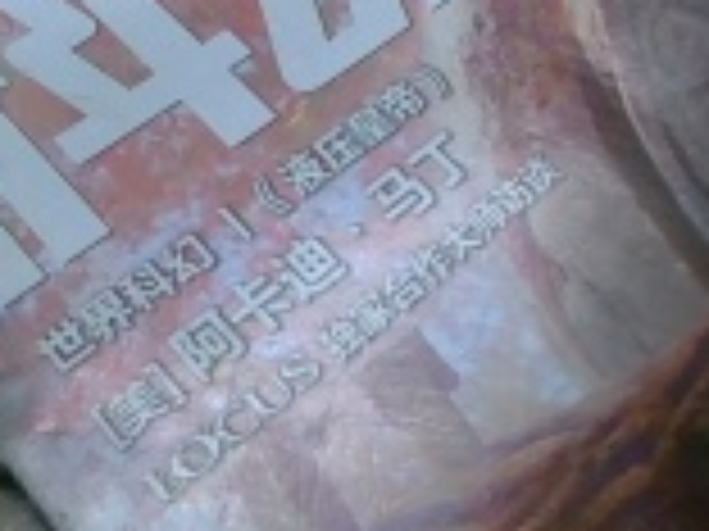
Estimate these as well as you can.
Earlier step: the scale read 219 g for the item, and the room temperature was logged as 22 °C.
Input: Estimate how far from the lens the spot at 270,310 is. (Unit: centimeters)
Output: 10.6
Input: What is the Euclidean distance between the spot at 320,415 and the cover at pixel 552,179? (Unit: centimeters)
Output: 4.1
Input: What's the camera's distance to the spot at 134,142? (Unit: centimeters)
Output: 11.3
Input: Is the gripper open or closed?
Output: Can't tell; no gripper is clearly visible
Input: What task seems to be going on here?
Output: Possibly viewing or handling a magazine
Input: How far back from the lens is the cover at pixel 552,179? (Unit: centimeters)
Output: 12.0
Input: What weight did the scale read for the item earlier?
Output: The scale read 219 g.
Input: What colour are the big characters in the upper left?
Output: The big characters are a pale bluish white.
